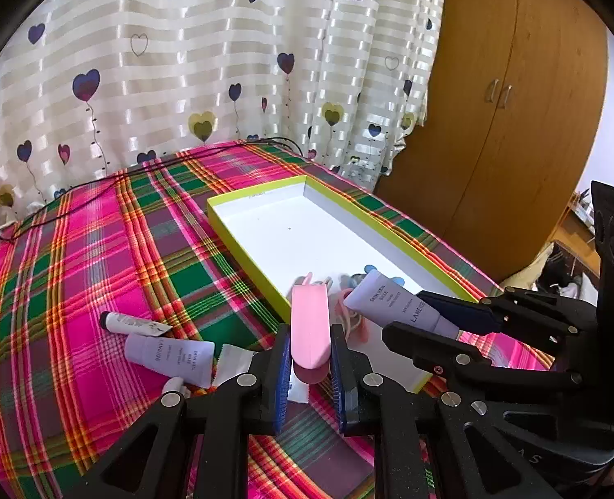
The pink clip at <310, 312> and the lime-rimmed white box at <254, 194> differ in depth, and the closer of them is the pink clip.
The wooden wardrobe at <499, 127> and the white sachet at <233, 359> differ in depth, and the closer of them is the white sachet.
The point at <255, 349> and the point at <308, 350> differ in depth, and the closer of them is the point at <308, 350>.
The small black-capped white tube at <131, 322> and the point at <370, 62> differ in depth, and the closer of them is the small black-capped white tube at <131, 322>.
The point at <457, 201> and the point at <173, 154> differ in depth, and the closer of them is the point at <173, 154>.
The point at <169, 86> and the point at <361, 420> differ in depth, and the closer of them is the point at <361, 420>.
